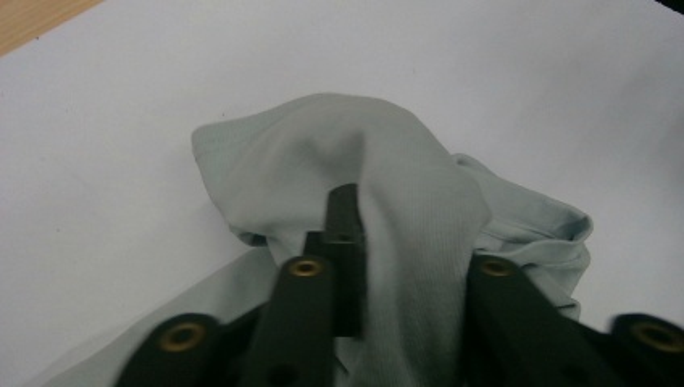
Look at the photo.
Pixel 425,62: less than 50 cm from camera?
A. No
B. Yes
B.
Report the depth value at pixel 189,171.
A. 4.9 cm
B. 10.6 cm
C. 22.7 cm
C.
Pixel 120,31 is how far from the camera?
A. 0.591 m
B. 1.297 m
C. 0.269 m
C.
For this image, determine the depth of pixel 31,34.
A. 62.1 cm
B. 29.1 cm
B.
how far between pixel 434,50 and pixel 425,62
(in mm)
15 mm.
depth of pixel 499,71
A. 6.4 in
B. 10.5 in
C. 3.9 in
B.
